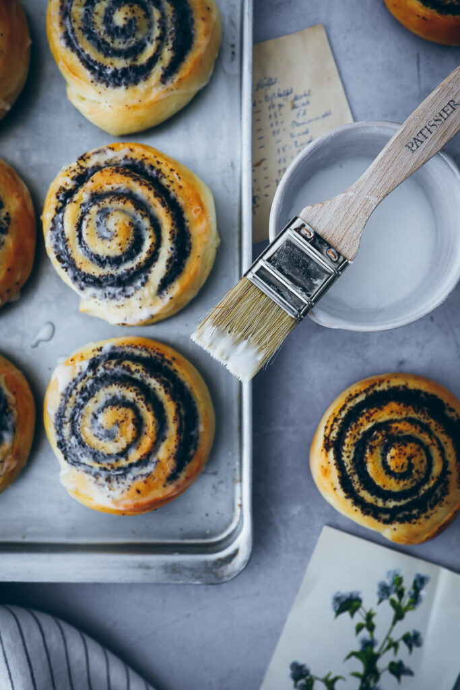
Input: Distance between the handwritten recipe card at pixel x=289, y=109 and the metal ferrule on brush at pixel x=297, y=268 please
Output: roughly 15.3 cm
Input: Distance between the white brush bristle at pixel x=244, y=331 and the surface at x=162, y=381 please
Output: roughly 7.3 cm
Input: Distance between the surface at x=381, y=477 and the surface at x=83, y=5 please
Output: roughly 32.1 cm
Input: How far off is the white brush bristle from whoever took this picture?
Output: roughly 38.2 cm
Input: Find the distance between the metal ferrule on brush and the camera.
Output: roughly 36.9 cm
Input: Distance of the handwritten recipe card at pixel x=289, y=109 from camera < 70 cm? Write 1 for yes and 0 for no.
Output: 1
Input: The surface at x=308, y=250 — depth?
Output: roughly 36.8 cm
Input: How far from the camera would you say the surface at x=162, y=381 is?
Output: roughly 43.1 cm
